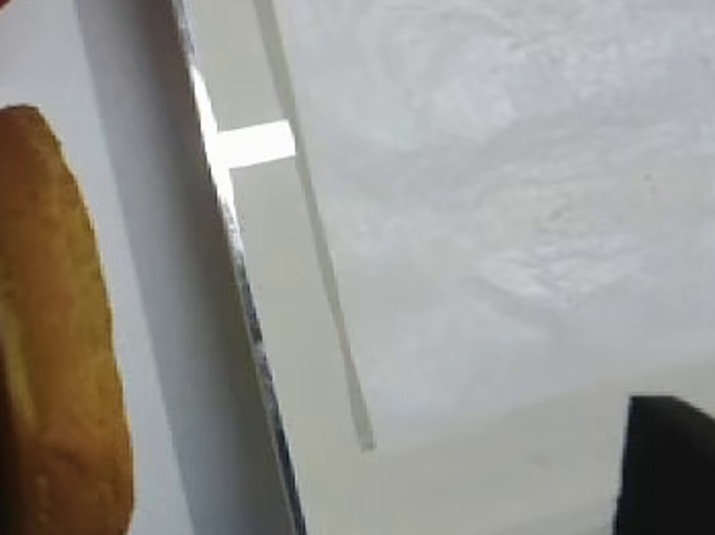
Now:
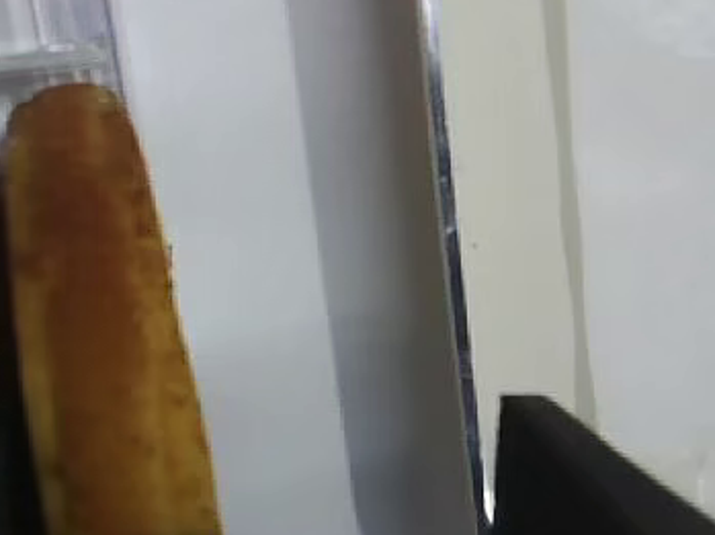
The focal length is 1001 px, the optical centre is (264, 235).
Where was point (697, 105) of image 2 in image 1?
[396, 179]
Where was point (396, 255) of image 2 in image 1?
[198, 300]
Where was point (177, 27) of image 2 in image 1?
hidden
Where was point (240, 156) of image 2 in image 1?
hidden
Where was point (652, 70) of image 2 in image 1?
[361, 156]
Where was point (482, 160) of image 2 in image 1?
[253, 224]
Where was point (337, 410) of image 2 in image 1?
[164, 431]
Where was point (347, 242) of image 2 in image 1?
[159, 292]
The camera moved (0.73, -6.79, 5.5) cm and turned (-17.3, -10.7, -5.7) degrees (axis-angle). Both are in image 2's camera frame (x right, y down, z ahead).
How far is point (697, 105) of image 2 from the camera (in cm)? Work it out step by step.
Same point in image 1: (396, 179)
Lens distortion: small
Corrected for the turn = (396, 179) rotated by (17.3, 10.7, 5.7) degrees = (632, -124)
Parallax in y = -124 - 105 = -229 px
Pixels from centre = -124 - 235 = -359 px
Depth = (focal length * move down - pixels from centre * move ahead) / parallax = (1001 * (-6.79) - (-359) * 5.5) / (-229) = (-6796.79 - (-1974.5)) / (-229) = -4822.29 / (-229) = 21.1 cm
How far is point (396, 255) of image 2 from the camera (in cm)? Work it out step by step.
Same point in image 1: (198, 300)
Lens distortion: small
Corrected for the turn = (198, 300) rotated by (17.3, 10.7, 5.7) degrees = (397, -5)
Parallax in y = -5 - 255 = -260 px
Pixels from centre = -5 - 235 = -240 px
Depth = (focal length * move down - pixels from centre * move ahead) / parallax = (1001 * (-6.79) - (-240) * 5.5) / (-260) = (-6796.79 - (-1320)) / (-260) = -5476.79 / (-260) = 21.1 cm
